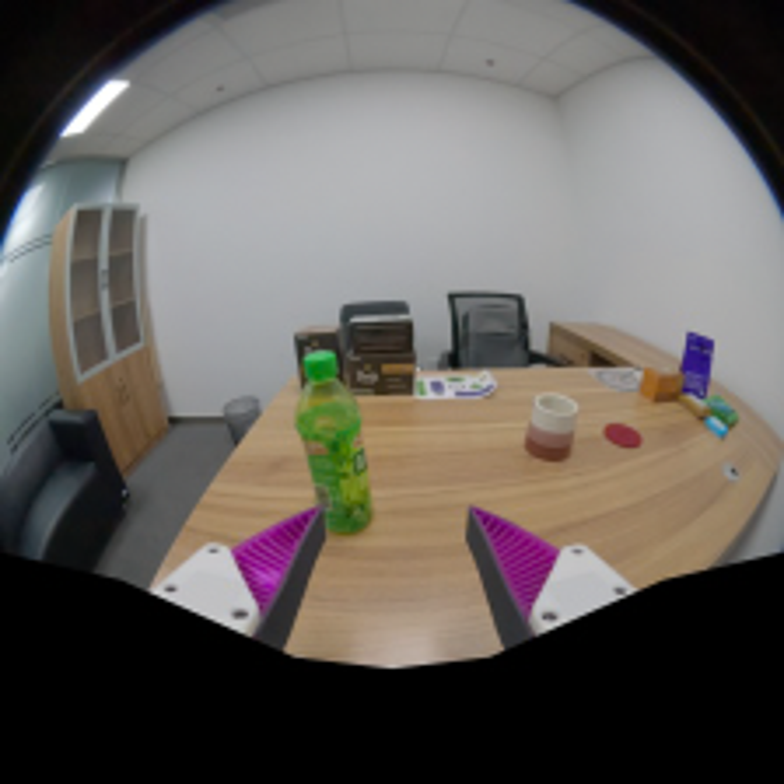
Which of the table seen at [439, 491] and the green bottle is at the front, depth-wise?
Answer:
the green bottle
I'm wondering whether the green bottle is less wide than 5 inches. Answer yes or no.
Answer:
yes
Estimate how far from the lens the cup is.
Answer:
15.5 inches
